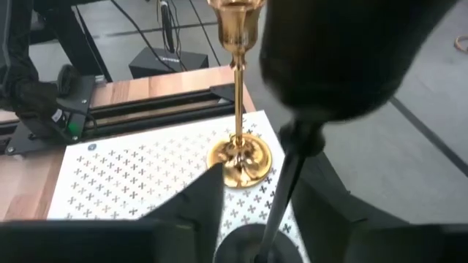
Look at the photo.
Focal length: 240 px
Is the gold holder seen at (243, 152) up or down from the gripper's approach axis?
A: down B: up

A

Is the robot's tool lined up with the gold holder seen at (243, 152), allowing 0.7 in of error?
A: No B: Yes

A

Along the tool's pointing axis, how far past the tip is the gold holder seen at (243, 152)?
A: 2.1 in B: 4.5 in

B

